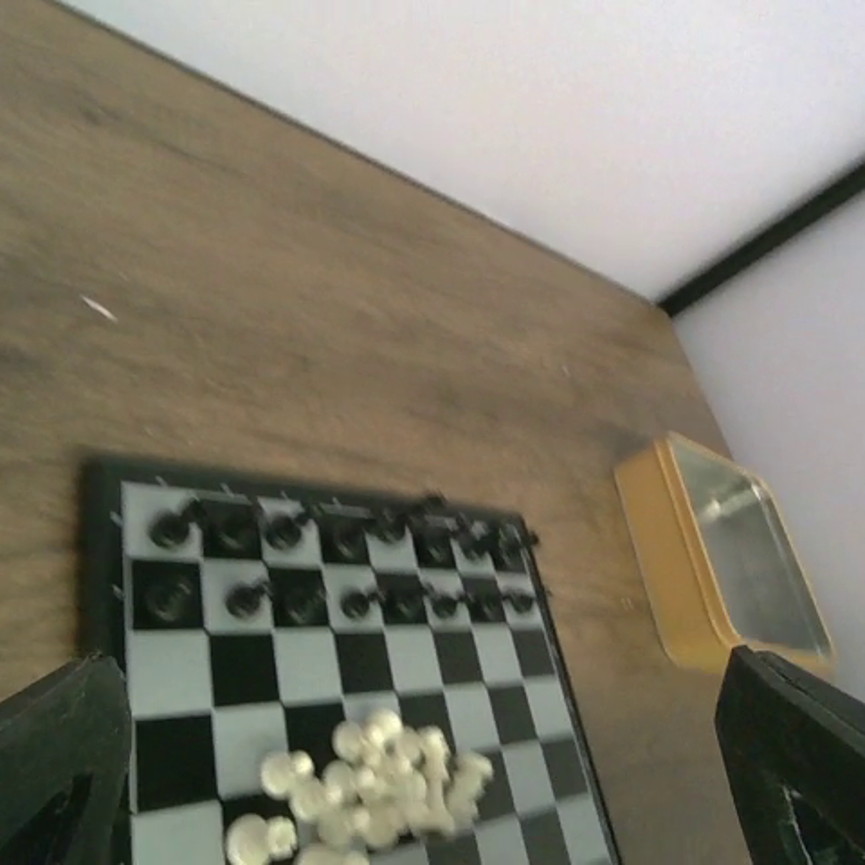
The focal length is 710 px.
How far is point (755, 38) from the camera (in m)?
0.629
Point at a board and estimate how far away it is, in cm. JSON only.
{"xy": [229, 689], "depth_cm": 28.8}
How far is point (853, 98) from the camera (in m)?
0.718
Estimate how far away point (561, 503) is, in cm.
54.7
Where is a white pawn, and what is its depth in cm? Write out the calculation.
Location: (282, 770)
Endpoints: (262, 775), (310, 775)
Span in the image = 310 − 262 = 48 px
Actual span ≈ 2.0 cm
Depth = focal length × actual span / span in the image = 710 × 2.0 / 48 = 29.6 cm
